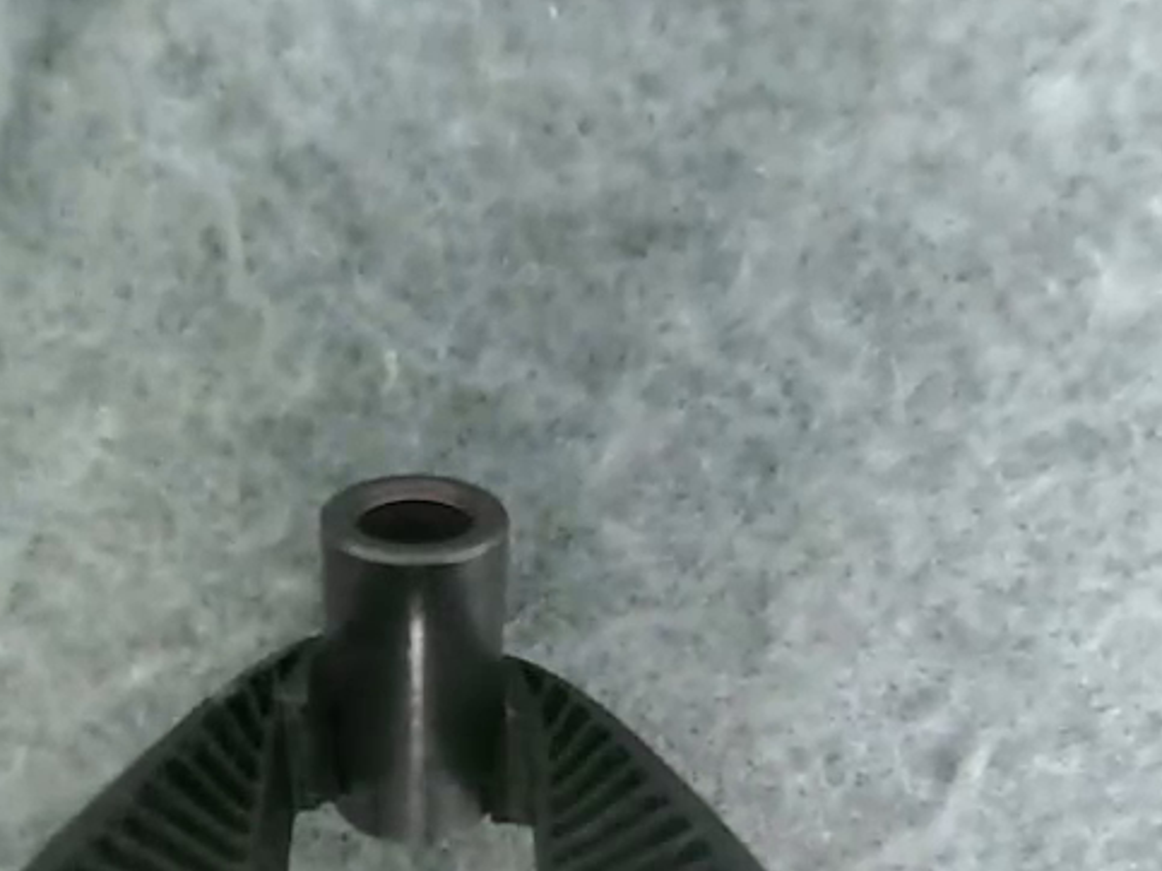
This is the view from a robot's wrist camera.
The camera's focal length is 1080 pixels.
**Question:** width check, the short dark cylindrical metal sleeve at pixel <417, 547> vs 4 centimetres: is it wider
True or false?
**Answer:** False

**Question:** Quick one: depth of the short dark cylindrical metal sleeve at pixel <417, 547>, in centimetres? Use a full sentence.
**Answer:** The camera sees the short dark cylindrical metal sleeve at pixel <417, 547> at a depth of 10.6 centimetres.

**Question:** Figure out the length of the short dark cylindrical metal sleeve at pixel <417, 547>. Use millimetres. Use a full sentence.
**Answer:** The overall length of the short dark cylindrical metal sleeve at pixel <417, 547> works out to 40 millimetres.

